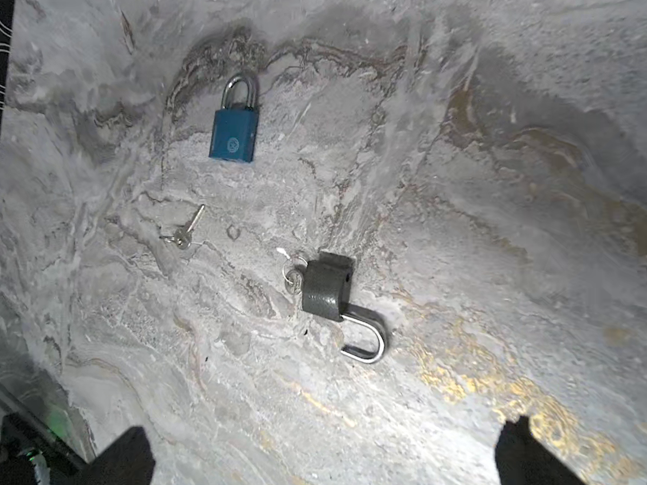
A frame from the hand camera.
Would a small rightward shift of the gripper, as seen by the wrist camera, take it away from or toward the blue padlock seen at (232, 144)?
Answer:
away from
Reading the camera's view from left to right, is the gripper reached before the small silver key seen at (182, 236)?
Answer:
no
